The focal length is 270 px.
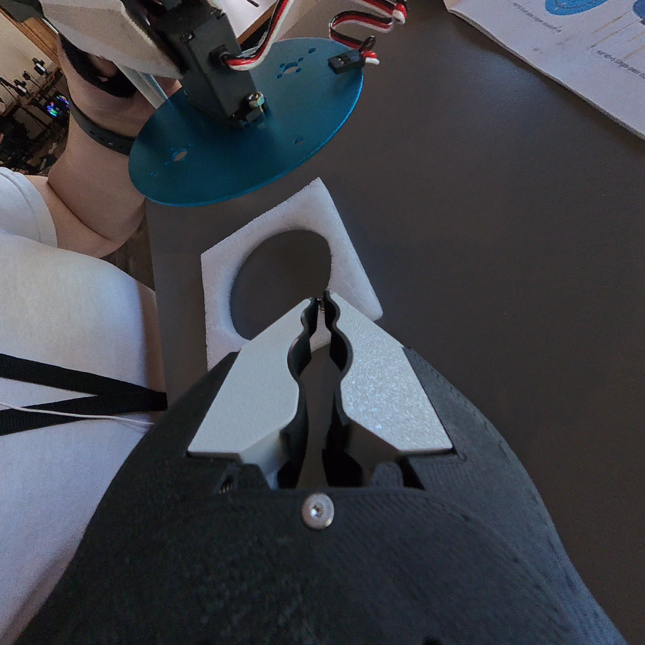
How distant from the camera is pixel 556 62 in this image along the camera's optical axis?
0.163m

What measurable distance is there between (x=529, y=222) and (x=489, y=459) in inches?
5.11

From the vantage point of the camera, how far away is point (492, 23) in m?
0.195

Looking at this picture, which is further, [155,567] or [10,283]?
[10,283]

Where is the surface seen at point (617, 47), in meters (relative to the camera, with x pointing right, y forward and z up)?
(0.163, 0.150, 0.152)

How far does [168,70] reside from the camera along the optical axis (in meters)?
0.112

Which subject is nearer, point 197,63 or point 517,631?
point 517,631

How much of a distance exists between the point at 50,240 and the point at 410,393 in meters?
0.412

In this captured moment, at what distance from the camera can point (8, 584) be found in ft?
0.450

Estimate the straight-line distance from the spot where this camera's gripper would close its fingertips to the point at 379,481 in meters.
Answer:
0.107

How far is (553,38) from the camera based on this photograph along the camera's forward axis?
6.68 inches

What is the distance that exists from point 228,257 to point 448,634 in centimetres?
21.7

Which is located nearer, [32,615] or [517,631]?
[517,631]

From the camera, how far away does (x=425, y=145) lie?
0.184 metres

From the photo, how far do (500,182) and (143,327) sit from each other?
30.1 cm

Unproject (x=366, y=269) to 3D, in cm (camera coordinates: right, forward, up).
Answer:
(2.7, 16.9, 3.3)

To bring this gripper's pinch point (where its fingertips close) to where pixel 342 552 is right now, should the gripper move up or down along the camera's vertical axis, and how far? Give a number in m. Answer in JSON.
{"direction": "down", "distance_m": 0.051}

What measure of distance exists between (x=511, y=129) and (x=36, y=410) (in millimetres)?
339

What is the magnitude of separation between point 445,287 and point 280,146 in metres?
0.104

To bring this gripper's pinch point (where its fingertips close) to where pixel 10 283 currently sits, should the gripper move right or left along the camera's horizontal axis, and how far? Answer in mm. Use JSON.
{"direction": "left", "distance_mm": 239}

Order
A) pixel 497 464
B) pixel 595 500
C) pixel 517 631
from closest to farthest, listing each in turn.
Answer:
1. pixel 517 631
2. pixel 497 464
3. pixel 595 500

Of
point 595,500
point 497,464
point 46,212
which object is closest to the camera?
point 497,464

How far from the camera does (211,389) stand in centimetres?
8.0

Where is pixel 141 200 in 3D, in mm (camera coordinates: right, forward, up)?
(-231, 346, 156)

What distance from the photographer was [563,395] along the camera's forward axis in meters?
0.108

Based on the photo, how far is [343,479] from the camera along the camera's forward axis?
0.131 meters

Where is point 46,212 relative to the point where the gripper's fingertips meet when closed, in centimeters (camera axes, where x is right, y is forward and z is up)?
(-30.4, 14.6, 10.8)
